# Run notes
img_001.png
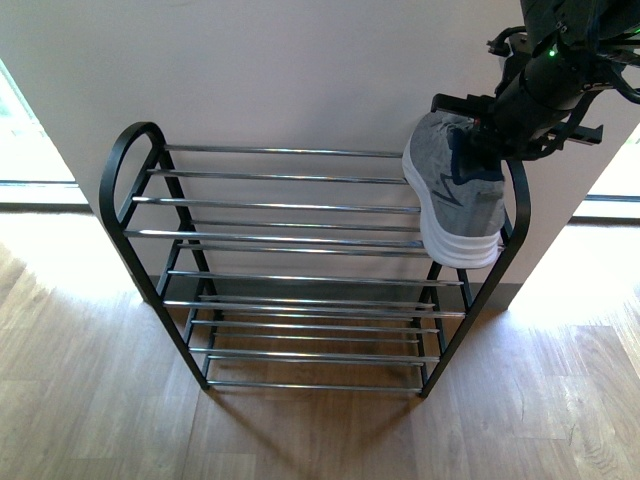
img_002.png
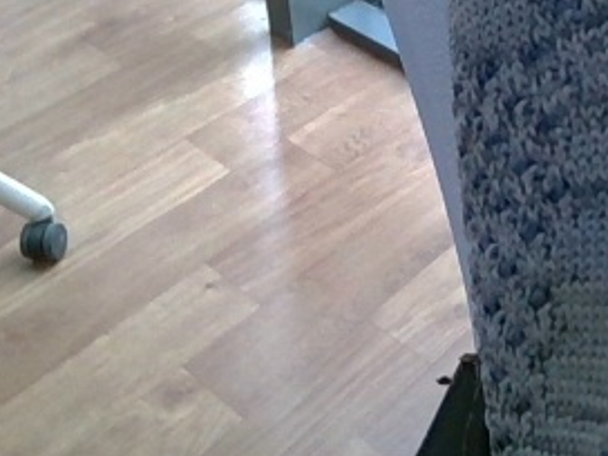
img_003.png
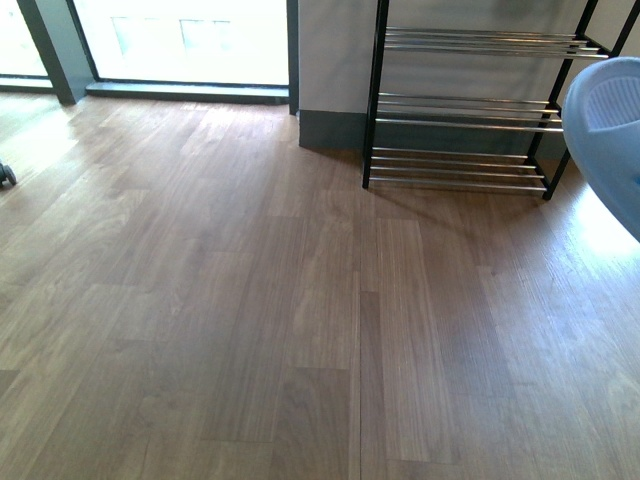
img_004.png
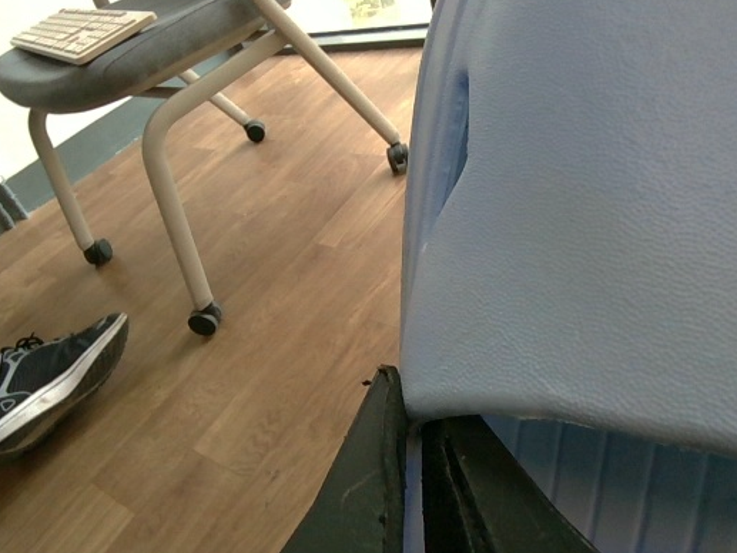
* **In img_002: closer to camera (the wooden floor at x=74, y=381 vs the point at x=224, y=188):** wooden floor at x=74, y=381
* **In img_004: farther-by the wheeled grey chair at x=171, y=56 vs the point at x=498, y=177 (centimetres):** 65
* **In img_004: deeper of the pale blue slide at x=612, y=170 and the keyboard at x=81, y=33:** keyboard
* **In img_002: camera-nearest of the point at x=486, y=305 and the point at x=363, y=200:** point at x=486, y=305
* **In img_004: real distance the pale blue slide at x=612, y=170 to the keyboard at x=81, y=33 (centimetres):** 86
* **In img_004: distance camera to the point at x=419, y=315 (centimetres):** 8
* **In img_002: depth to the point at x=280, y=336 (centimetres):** 100
